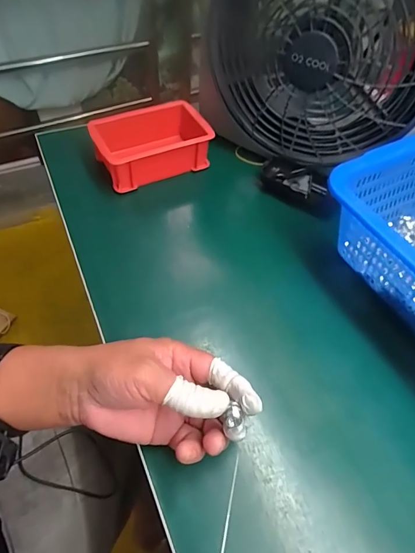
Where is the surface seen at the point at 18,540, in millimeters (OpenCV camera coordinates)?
(-210, 293, 411)

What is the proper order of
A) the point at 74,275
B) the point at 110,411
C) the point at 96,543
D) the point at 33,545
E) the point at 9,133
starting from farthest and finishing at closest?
the point at 74,275 > the point at 9,133 > the point at 96,543 > the point at 33,545 > the point at 110,411

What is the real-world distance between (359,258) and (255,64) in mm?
277

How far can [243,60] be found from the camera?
1.612ft

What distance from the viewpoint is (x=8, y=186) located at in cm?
150.0

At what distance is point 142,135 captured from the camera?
0.548 m

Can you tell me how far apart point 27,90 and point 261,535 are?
149.8 centimetres

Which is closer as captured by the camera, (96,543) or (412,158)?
(412,158)

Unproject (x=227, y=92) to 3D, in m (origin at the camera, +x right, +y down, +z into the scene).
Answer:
(0.027, -0.257, 0.536)

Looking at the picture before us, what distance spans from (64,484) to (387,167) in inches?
21.16

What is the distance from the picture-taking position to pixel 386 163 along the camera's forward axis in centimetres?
41.4

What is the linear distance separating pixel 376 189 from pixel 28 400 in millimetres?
408

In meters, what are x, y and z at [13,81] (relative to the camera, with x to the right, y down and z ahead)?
(-0.664, -0.664, 1.286)

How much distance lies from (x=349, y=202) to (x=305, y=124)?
0.199 m

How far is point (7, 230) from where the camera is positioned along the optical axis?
1.601 m

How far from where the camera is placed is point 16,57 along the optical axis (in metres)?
1.237

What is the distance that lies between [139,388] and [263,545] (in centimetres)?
15.5

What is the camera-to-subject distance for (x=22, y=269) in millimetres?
1672

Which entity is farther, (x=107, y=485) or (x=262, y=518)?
(x=107, y=485)

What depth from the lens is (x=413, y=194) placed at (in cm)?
48.0

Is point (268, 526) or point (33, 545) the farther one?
point (33, 545)

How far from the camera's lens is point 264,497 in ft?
1.006

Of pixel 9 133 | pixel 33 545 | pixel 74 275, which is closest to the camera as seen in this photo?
pixel 33 545
